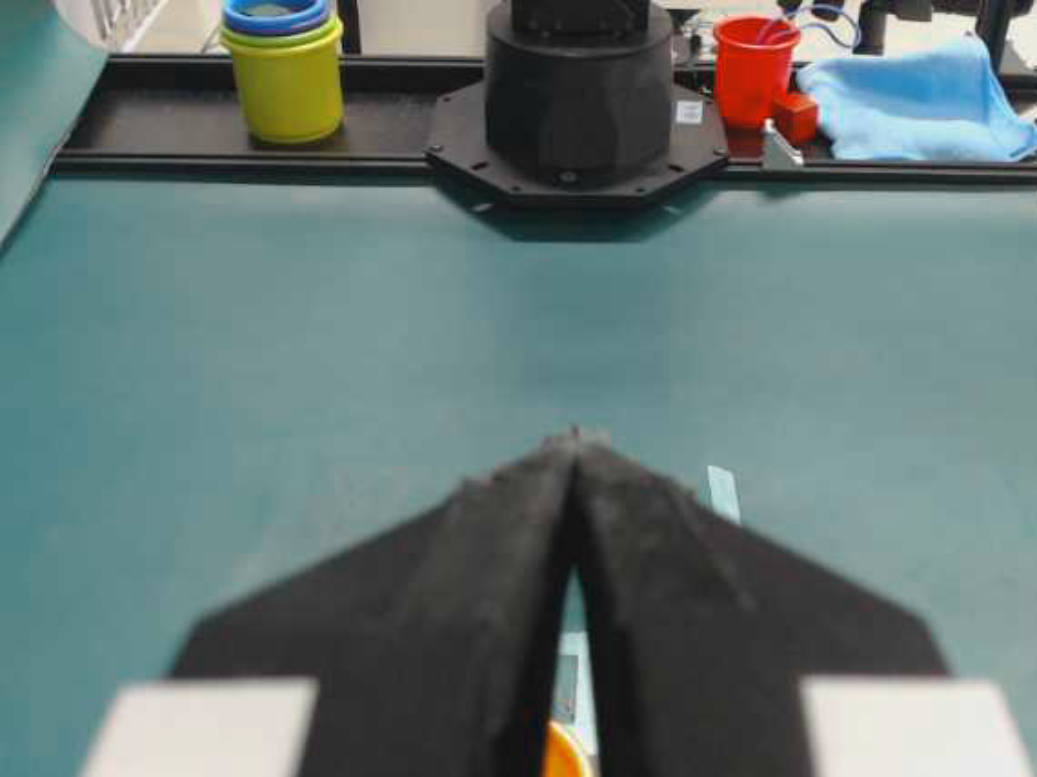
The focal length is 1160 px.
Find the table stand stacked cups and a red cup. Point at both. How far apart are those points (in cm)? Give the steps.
Table stand stacked cups: at (284, 64), depth ≈ 72.0 cm
Red cup: at (754, 68), depth ≈ 73.8 cm
Offset across the image ≈ 29.5 cm
Depth offset = 73.8 - 72.0 = 1.8 cm
Total distance = √(offset across the image² + depth offset²) = √(29.5² + 1.8²) = 29.6 cm
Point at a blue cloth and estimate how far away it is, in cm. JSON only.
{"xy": [905, 100], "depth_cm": 78.5}
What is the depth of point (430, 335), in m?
0.598
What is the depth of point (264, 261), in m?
0.656
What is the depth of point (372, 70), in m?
0.825
